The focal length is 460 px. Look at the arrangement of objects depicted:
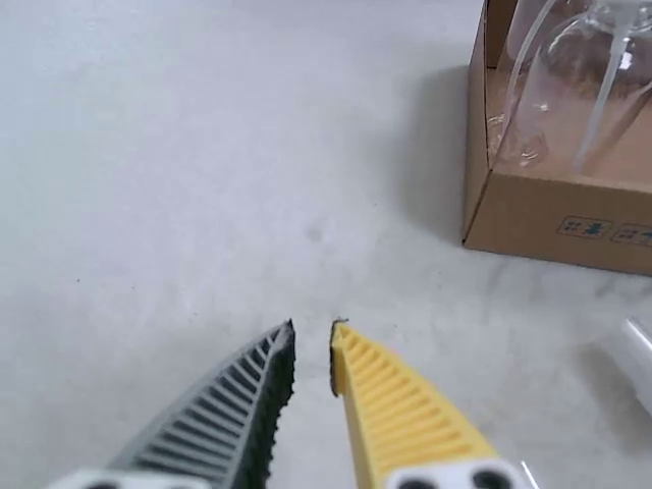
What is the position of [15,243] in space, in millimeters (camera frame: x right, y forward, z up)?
(-149, 220, 1)

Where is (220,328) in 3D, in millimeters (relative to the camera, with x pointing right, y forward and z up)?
(-46, 196, -35)

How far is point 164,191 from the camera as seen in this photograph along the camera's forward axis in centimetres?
23.9

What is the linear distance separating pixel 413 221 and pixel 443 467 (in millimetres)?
162

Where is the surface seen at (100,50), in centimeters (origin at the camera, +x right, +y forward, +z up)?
(-15.2, 30.9, 13.0)

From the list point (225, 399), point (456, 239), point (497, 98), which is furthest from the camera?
point (497, 98)

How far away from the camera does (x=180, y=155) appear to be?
25.4 centimetres

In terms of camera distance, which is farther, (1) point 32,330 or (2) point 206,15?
(2) point 206,15

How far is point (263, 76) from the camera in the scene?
0.293 m

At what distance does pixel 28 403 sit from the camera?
0.584 feet

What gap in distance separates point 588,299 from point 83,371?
0.711 ft

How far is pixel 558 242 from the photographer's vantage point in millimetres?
203

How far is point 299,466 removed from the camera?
0.545 ft

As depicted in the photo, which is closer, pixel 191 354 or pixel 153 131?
pixel 191 354

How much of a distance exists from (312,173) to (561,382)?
15.1cm

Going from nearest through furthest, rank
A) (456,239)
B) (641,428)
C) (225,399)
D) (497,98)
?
1. (225,399)
2. (641,428)
3. (456,239)
4. (497,98)

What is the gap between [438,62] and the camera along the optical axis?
0.301 m

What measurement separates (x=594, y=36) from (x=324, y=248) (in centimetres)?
13.3

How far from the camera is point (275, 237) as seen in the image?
0.223 metres

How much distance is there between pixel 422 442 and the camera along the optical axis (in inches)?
3.38

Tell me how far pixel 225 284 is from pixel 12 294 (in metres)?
0.094

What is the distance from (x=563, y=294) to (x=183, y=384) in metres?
0.167

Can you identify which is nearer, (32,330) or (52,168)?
(32,330)
